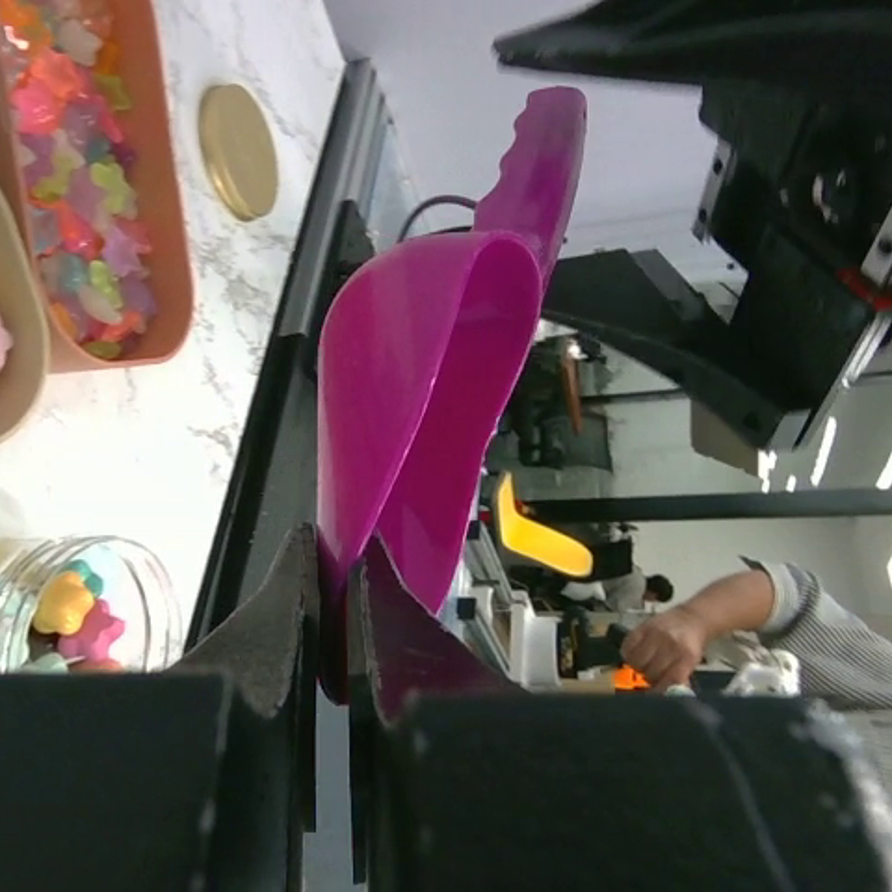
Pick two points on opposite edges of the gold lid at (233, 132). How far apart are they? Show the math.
Actual size ≈ 8.2 cm
Endpoints: (222, 85), (255, 218)
Apparent size = √((255 - 222)² + (218 - 85)²) = 137 px
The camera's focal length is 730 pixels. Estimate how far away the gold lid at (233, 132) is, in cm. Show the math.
Distance = focal length · actual size / apparent size = 730 · 8.2 / 137 = 43.7 cm
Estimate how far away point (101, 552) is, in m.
0.34
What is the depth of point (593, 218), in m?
0.85
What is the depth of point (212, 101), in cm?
44.2
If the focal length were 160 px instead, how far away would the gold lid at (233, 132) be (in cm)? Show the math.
Distance = focal length · actual size / apparent size = 160 · 8.2 / 137 = 9.6 cm
